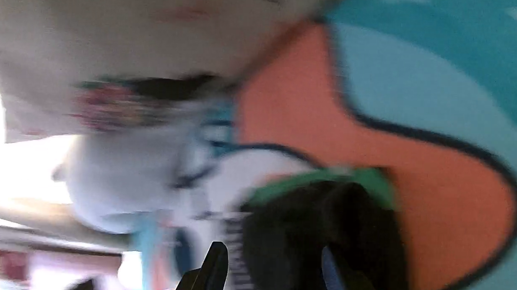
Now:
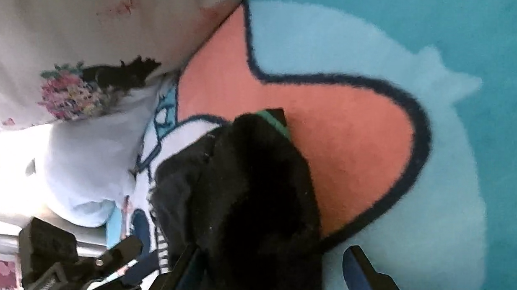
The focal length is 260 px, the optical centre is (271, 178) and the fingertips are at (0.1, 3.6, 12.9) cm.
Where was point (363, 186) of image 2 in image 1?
[462, 252]
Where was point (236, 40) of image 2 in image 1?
[318, 66]
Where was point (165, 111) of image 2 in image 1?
[221, 129]
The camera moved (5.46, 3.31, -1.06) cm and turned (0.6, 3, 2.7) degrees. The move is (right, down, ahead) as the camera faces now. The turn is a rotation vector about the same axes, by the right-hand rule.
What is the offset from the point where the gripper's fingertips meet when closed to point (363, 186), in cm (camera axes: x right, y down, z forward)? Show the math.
Same point in image 1: (462, 252)
Lens distortion: too large to triangulate
Depth ≈ 12.1 cm
Right of the camera ≈ 4.5 cm
Down from the camera ≈ 0.4 cm
From the fingertips = (right, down, depth) − fingertips = (4.5, 0.4, 12.1) − (0.1, 3.6, 12.9) = (4.4, -3.2, -0.8) cm
Between the fingers? no
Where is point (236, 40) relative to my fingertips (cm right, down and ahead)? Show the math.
Same point in image 1: (318, 66)
Lens distortion: too large to triangulate
Depth ≈ 21.3 cm
Right of the camera ≈ -3.3 cm
Down from the camera ≈ -12.7 cm
From the fingertips = (right, down, depth) − fingertips = (-3.3, -12.7, 21.3) − (0.1, 3.6, 12.9) = (-3.4, -16.3, 8.4) cm
Between the fingers? no
